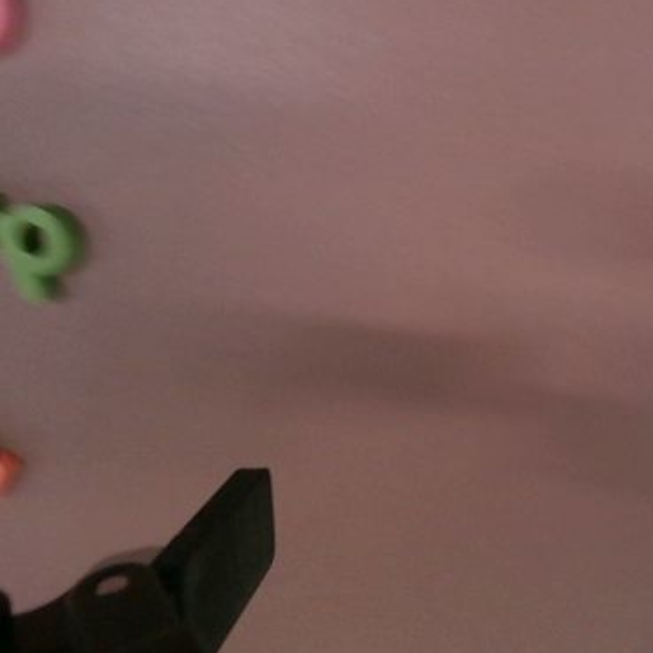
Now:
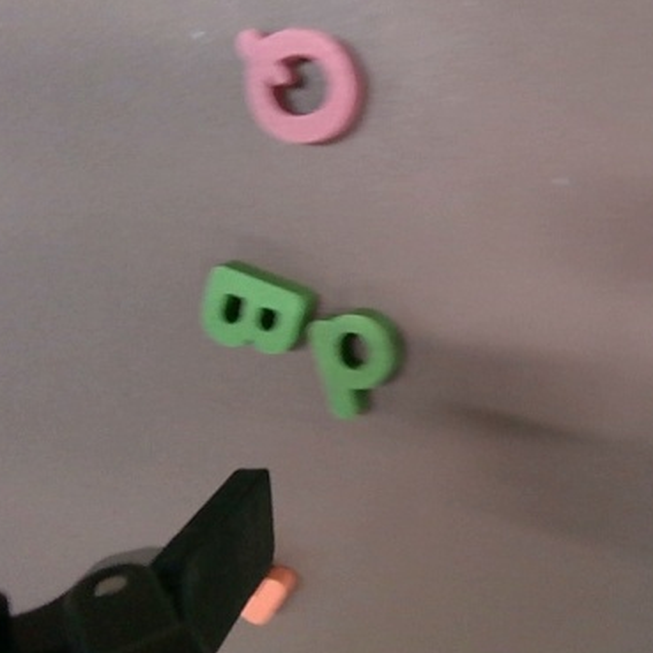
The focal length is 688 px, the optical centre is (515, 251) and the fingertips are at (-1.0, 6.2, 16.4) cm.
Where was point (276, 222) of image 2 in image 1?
out of view
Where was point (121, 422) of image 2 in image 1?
out of view
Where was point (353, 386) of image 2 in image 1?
[36, 271]
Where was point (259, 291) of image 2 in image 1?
out of view
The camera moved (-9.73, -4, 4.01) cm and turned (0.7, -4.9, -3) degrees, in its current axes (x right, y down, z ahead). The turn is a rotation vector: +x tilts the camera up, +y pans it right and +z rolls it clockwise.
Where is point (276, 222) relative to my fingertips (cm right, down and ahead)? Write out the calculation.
In image 1: out of view, so can't triangulate
Depth by eye: about 21.5 cm
Right of the camera = (x - centre x) * depth / focal length = (276 - 515) * 21.5 / 688 = -7.5 cm
Down from the camera = (y - centre y) * depth / focal length = (222 - 251) * 21.5 / 688 = -0.9 cm
From the fingertips = (right, down, depth) - fingertips = (-7.5, -0.9, 21.5) - (-1.0, 6.2, 16.4) = (-6.5, -7.1, 5.1) cm
Between the fingers? no
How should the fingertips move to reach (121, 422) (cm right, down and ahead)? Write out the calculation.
In image 1: out of view, so can't triangulate
Depth by eye: about 23.5 cm
Right of the camera: about -13.6 cm
Down from the camera: about 5.9 cm
From the fingertips = (right, down, depth) - fingertips = (-13.6, 5.9, 23.5) - (-1.0, 6.2, 16.4) = (-12.6, -0.3, 7.1) cm
Between the fingers? no
